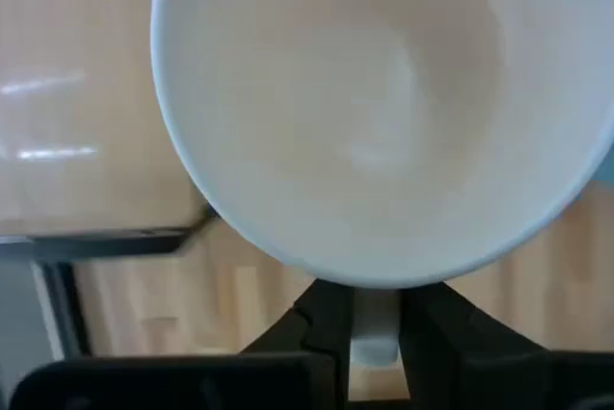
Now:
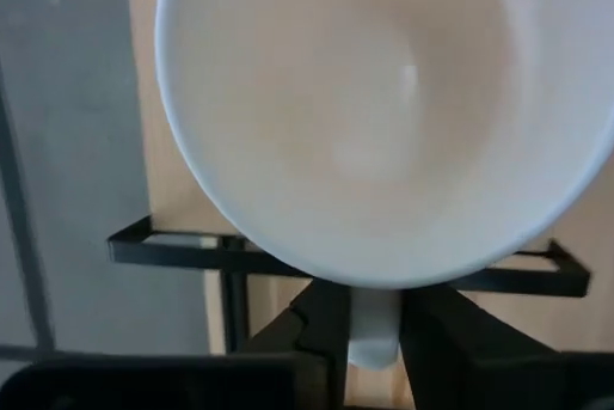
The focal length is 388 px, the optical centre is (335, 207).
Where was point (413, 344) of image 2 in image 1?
on the gripper
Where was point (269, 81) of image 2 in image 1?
out of view
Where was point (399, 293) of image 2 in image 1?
on the gripper
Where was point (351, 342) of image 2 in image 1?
on the gripper
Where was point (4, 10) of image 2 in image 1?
out of view
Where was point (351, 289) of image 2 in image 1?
on the gripper
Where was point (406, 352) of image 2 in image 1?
on the gripper
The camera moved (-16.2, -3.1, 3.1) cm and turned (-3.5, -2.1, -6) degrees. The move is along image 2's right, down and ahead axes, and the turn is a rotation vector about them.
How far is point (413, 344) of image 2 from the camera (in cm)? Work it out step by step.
Same point in image 1: it moves with the camera, so can't triangulate
Estimated depth ≈ 8.2 cm
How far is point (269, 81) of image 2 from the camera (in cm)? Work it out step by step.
Same point in image 1: out of view, so can't triangulate
Estimated depth ≈ 8.8 cm
